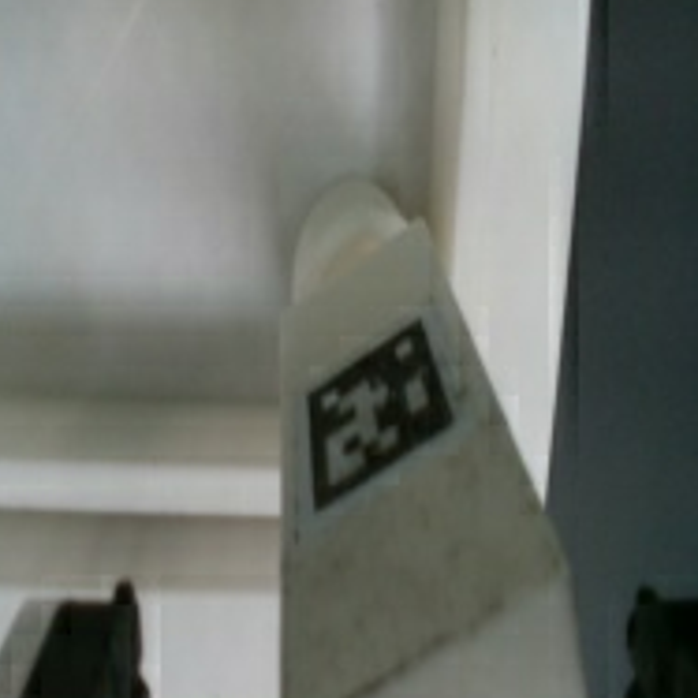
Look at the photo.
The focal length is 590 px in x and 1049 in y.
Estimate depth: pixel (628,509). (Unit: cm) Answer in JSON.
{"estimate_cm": 17.9}
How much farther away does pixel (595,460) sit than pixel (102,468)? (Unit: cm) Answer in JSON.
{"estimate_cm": 4.1}
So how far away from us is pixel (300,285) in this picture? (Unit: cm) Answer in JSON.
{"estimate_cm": 15.2}
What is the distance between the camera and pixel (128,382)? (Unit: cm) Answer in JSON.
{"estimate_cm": 15.3}
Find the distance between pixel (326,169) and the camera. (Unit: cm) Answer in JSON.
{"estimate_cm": 15.2}
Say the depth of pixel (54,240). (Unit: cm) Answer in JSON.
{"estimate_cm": 14.6}
